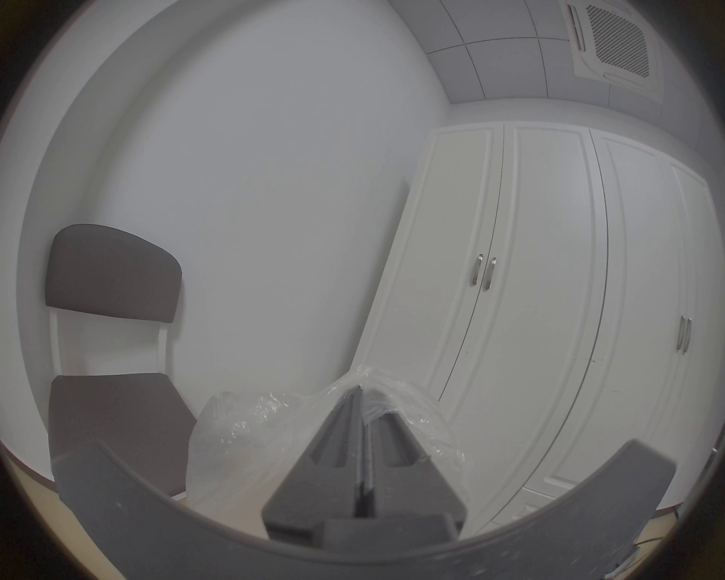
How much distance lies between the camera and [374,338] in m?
0.795

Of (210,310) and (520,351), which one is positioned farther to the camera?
(210,310)

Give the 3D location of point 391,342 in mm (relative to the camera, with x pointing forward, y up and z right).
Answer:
(741, -201, 114)

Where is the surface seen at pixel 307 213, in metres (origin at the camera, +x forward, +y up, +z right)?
(0.725, 0.303, -0.215)

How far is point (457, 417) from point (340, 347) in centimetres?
70.5

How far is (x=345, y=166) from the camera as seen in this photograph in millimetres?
784

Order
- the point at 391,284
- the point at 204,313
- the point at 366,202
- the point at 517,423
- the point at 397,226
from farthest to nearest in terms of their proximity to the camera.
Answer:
the point at 397,226 > the point at 366,202 > the point at 391,284 > the point at 204,313 > the point at 517,423

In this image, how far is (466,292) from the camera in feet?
1.993

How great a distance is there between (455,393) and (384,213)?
931 mm

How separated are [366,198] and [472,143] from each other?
573mm

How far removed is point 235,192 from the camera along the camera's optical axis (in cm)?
50.7

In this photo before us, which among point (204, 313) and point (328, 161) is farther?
point (328, 161)

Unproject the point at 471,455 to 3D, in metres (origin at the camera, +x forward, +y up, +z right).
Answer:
(0.461, -0.538, 0.356)

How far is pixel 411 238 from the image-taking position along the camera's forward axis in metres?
0.786

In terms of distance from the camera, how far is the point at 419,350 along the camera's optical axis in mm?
667

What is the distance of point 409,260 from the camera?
0.772 metres

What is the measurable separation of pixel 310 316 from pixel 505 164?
1.049 meters

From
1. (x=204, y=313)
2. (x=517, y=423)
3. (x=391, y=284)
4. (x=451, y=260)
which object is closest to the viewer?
(x=517, y=423)

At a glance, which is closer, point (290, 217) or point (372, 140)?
point (290, 217)

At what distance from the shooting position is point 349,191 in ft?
2.740

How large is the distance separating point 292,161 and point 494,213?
2.478ft

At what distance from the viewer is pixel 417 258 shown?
75.0 cm

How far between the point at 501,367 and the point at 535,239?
0.421 meters
